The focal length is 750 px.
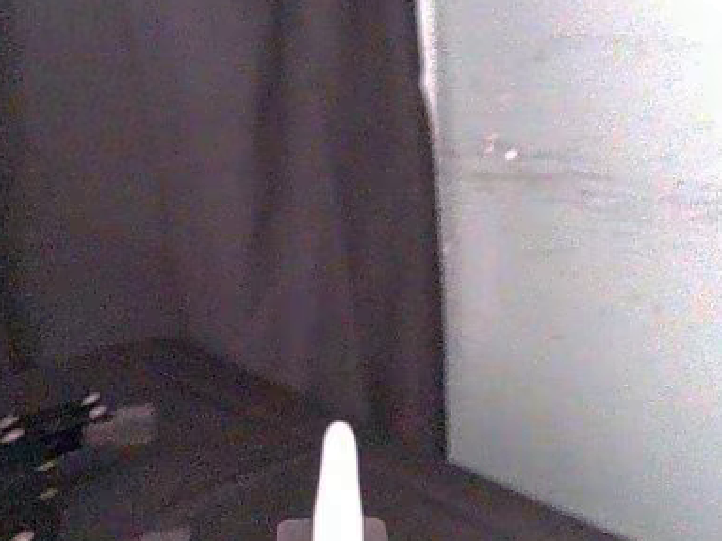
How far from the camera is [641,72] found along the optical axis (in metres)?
0.703

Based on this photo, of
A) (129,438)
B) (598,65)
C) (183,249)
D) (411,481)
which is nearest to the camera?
(129,438)

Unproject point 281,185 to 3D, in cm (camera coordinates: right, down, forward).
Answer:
(-9.2, -9.8, 85.2)

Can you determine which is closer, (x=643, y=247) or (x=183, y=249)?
(x=643, y=247)

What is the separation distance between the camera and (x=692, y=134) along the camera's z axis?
68.4 cm

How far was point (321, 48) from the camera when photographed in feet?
2.686

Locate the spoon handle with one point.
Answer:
(338, 536)

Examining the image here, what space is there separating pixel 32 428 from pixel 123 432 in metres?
0.045

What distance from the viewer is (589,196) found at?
0.766 metres

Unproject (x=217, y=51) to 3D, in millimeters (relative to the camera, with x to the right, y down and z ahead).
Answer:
(-155, -236, 785)

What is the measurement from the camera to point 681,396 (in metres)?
0.746

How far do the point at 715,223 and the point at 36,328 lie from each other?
0.677 m

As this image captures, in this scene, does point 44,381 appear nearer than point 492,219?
Yes

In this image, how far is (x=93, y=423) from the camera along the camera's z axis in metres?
0.357

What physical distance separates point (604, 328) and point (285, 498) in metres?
0.416

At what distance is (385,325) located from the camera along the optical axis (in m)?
0.907

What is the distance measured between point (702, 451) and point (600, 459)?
0.363 ft

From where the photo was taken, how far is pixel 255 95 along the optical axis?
813 millimetres
